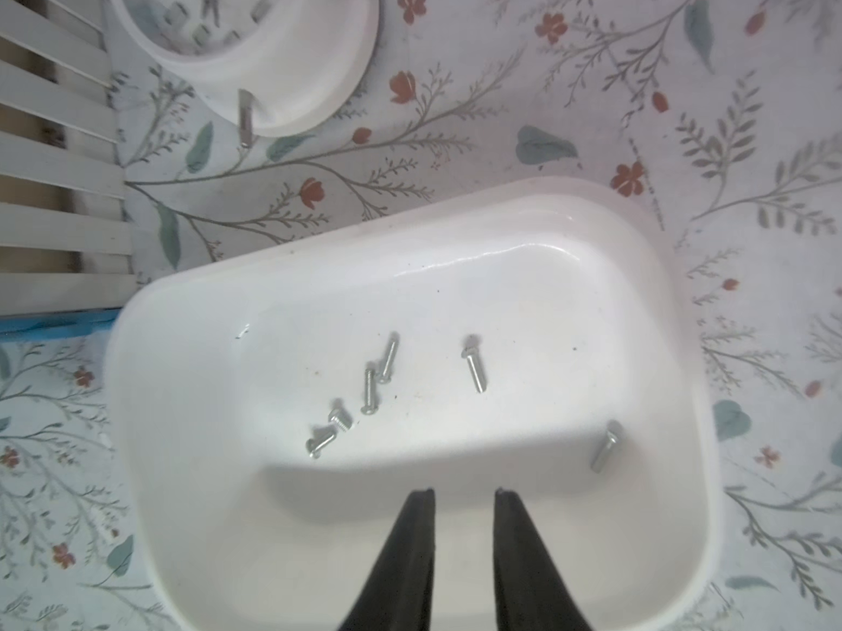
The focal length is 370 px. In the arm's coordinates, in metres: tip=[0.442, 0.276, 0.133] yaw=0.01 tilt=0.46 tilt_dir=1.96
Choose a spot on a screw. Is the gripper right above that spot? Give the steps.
Screw: pixel (468, 355)
Going straight down, the gripper lands at: (499, 398)
Error right in the image ≈ -0.018 m
Error up in the image ≈ 0.022 m
Image right, in the arm's axes = (cos(yaw), sin(yaw)) = (cos(0.01), sin(0.01)) = (1.000, 0.010)
Image up, in the arm's axes = (-sin(yaw), cos(yaw)) = (-0.010, 1.000)
Move = error right × image right + error up × image up = -0.018 × (1.000, 0.010) + 0.022 × (-0.010, 1.000) = (-0.018, 0.022) m
New position = tip + move = (0.442, 0.276) + (-0.018, 0.022) = (0.424, 0.298) m
Distance to move = √((-0.018)² + 0.022²) = 0.028 m
Lined up (within 0.02 m)? 0.028 ≥ 0.02, so no
